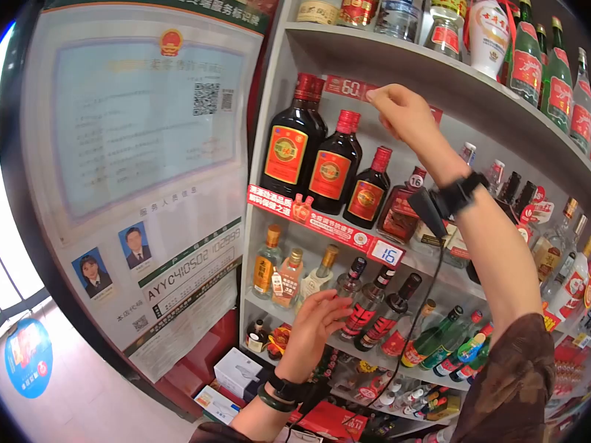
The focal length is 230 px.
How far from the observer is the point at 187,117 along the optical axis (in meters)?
0.289

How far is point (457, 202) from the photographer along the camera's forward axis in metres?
0.208

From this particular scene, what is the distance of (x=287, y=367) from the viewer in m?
0.308

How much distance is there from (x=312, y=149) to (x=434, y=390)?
102.0cm

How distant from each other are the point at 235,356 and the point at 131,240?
74.9 cm

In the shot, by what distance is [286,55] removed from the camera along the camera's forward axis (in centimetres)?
35.6

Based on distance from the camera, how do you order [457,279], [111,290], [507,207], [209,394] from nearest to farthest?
[111,290], [507,207], [457,279], [209,394]

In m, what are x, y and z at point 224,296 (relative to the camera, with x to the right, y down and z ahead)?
(-0.226, 0.238, 0.668)

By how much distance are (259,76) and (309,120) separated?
0.487 ft

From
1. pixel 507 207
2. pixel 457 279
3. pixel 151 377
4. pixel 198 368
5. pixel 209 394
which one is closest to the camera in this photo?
pixel 507 207

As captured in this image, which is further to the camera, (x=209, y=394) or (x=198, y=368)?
(x=198, y=368)

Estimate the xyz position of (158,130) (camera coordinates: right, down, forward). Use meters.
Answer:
(-0.187, -0.124, 0.251)

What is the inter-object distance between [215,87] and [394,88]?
0.272 m

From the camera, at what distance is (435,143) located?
0.677 ft

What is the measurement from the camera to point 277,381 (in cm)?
30.0

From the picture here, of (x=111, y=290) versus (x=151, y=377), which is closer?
(x=111, y=290)

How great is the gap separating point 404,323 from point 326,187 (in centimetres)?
39.8

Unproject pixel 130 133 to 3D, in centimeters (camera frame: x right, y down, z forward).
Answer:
(-20.7, -11.1, 21.3)

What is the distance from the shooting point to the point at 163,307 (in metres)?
0.362

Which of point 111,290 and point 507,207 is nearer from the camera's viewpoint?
point 111,290

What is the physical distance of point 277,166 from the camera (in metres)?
0.433

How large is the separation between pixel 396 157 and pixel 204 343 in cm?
105.1

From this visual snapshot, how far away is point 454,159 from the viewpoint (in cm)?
20.0
